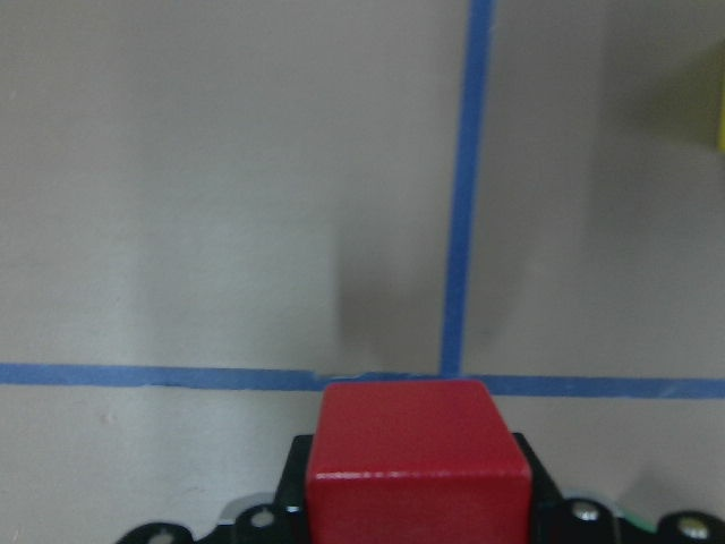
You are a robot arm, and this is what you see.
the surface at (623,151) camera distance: 0.224 metres
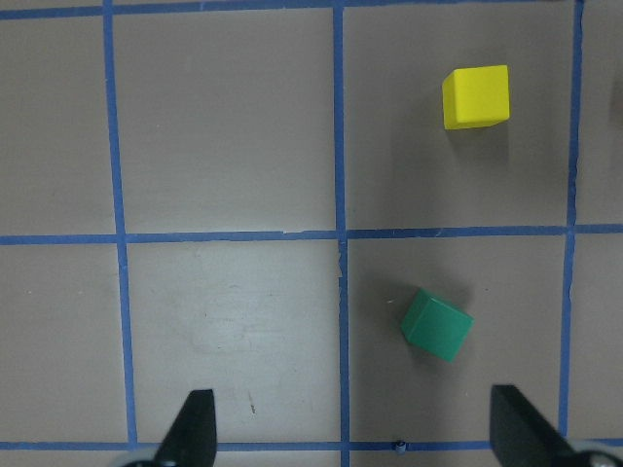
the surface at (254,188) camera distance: 0.475 metres
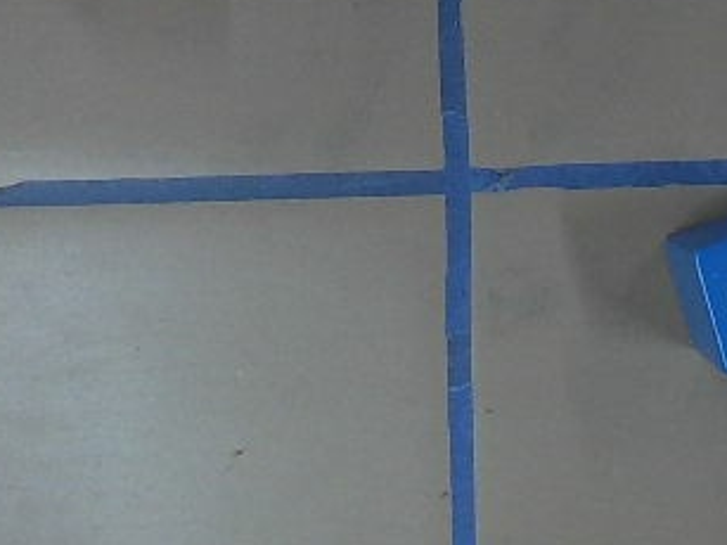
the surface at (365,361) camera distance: 0.450 metres
